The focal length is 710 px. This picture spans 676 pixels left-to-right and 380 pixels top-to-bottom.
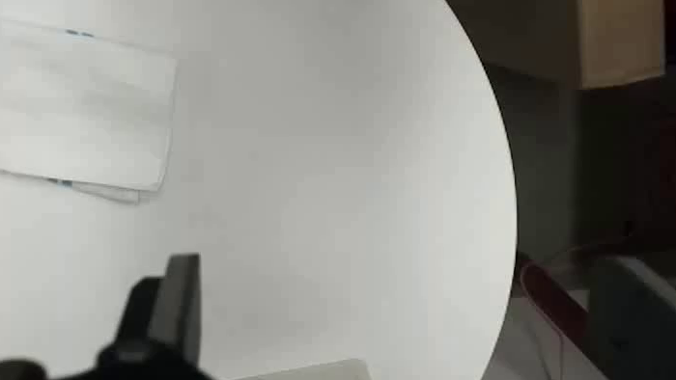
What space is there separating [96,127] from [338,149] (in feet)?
0.78

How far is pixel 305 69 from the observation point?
0.69 metres

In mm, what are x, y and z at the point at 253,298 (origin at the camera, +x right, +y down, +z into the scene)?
(-90, 115, 740)

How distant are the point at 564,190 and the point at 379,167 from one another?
1.21 meters

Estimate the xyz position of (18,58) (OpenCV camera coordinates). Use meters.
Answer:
(-0.299, -0.124, 0.639)

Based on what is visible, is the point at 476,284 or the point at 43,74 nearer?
the point at 43,74

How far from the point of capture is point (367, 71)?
69.7 centimetres

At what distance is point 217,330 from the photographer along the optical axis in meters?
0.75

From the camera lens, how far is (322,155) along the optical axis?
2.336 ft

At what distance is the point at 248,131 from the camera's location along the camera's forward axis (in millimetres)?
694

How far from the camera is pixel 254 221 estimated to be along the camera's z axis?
718 millimetres

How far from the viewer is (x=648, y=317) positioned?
144mm

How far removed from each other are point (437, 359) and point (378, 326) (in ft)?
0.26

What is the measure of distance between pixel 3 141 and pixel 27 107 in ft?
0.14

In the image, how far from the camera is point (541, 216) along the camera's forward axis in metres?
1.84

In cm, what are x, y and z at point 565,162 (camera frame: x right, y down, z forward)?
(54.8, -6.6, 180.2)

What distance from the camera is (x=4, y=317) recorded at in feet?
2.32

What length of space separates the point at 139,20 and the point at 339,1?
0.19 metres

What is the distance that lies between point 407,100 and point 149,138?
256 mm
